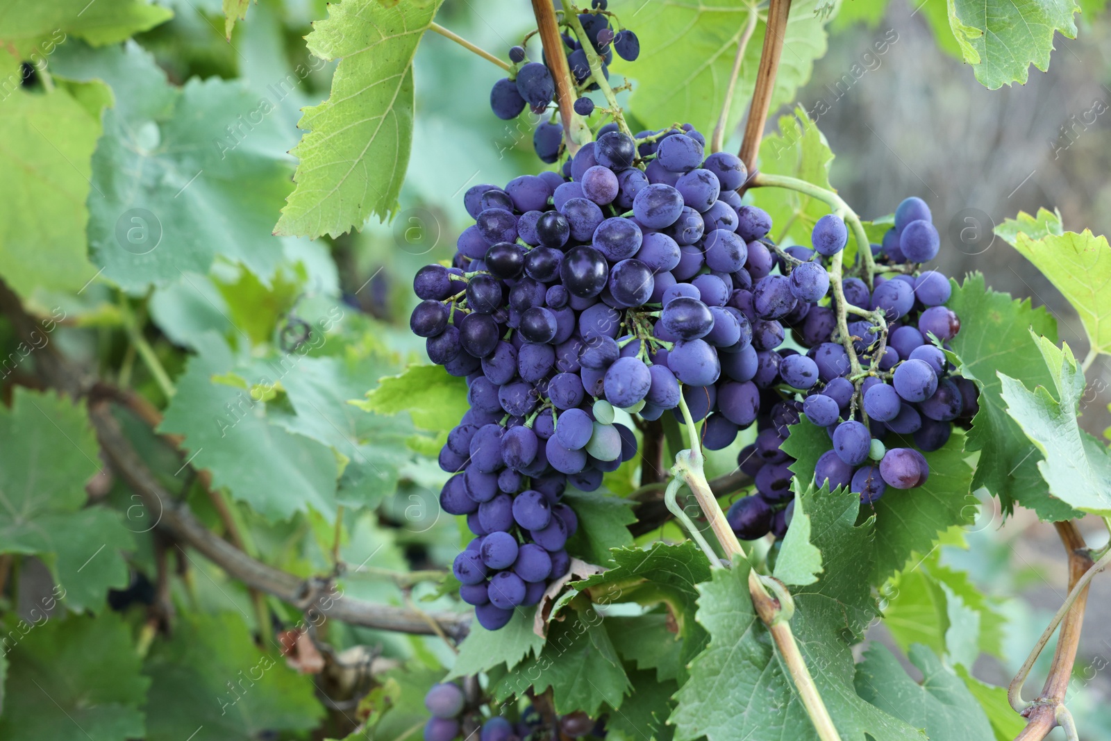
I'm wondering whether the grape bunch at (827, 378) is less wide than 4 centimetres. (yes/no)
No

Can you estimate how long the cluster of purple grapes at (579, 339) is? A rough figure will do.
16 centimetres

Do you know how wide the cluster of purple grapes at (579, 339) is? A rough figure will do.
11 centimetres

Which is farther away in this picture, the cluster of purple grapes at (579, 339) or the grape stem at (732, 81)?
The grape stem

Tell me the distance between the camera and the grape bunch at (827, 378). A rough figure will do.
35 centimetres

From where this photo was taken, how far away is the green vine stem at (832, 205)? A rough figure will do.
37 centimetres

